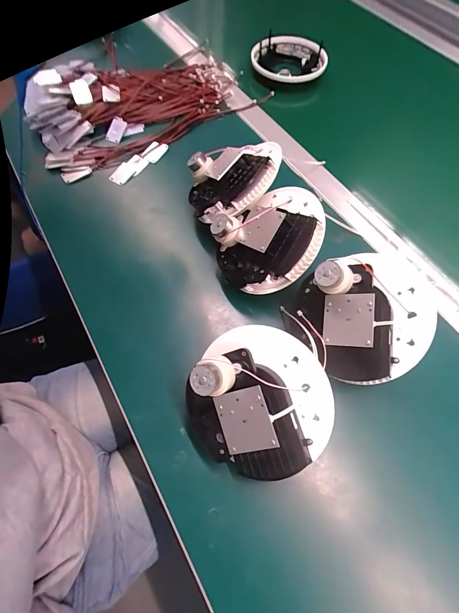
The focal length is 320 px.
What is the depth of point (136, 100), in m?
0.50
